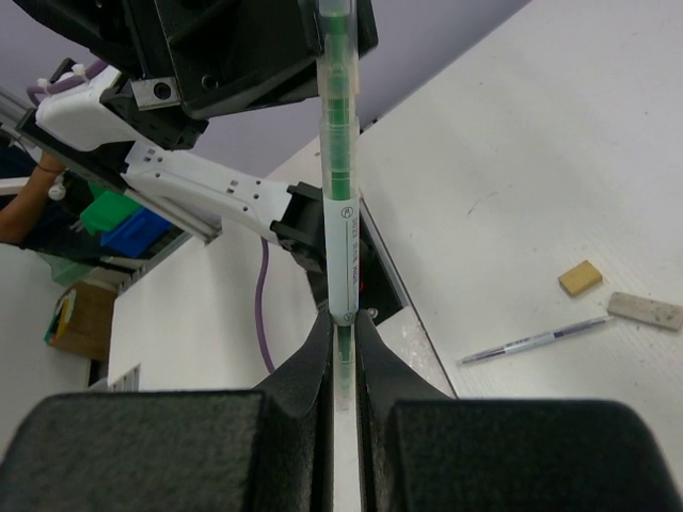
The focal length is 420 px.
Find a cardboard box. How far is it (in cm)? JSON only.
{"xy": [79, 331], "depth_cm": 209.7}
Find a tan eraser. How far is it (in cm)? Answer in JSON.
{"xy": [584, 276], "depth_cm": 39.7}
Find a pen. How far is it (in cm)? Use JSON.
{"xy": [544, 338], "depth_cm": 39.8}
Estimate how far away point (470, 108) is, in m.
0.588
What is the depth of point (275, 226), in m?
0.450
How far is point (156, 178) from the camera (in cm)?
45.9
